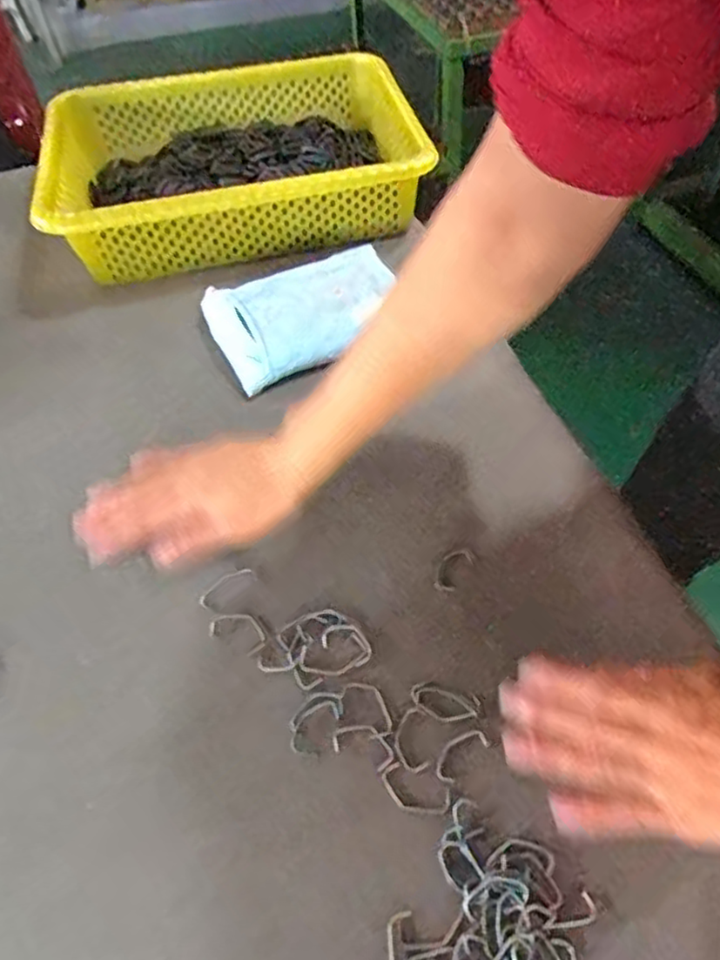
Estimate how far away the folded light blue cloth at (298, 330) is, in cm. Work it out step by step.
Edge pixels: (218, 348), (391, 271)
True span ≈ 16.2 cm
Apparent span = √((391 − 218)² + (348 − 271)²) = 189 px
Focal length ≈ 690 px
Distance = focal length × true span ÷ apparent span = 690 × 16.2 ÷ 189 = 59.1 cm
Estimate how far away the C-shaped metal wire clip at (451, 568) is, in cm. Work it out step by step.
Edge pixels: (467, 548), (436, 590)
True span ≈ 3.4 cm
Apparent span = √((467 − 436)² + (590 − 548)²) = 52 px
Distance = focal length × true span ÷ apparent span = 690 × 3.4 ÷ 52 = 45.1 cm
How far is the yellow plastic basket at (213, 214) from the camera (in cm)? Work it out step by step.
Edge pixels: (30, 200), (435, 146)
True span ≈ 41.6 cm
Apparent span = √((435 − 30)² + (200 − 146)²) = 409 px
Distance = focal length × true span ÷ apparent span = 690 × 41.6 ÷ 409 = 70.2 cm
